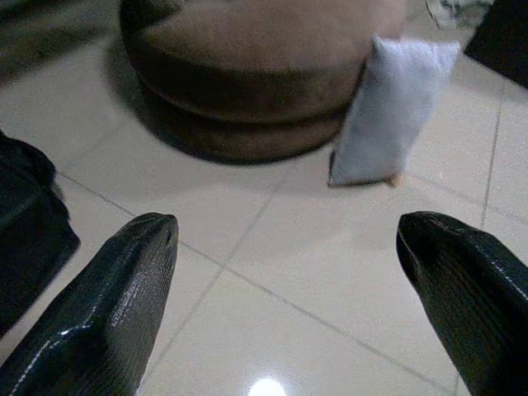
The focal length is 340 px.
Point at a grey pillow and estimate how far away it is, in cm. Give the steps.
Position in the image: (389, 111)
Endpoints: (365, 183), (418, 40)
Apparent span = √((418 − 365)² + (183 − 40)²) = 153 px
Physical span ≈ 39.2 cm
Depth = focal length × physical span ÷ apparent span = 340 × 39.2 ÷ 153 = 87.1 cm
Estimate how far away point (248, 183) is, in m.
0.991
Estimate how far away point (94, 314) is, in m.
0.060
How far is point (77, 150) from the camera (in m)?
1.022
